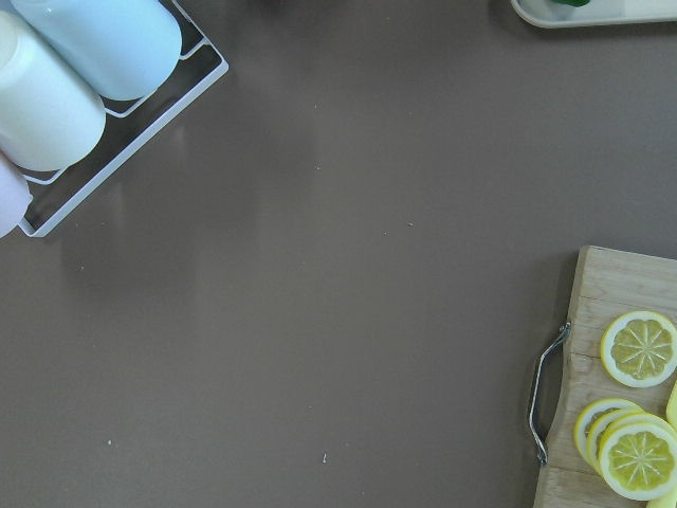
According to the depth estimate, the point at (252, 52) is 423 millimeters from the camera.
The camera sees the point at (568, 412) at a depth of 379 millimeters.
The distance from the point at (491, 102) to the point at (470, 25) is 66 millimeters.
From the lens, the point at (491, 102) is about 406 millimeters away.
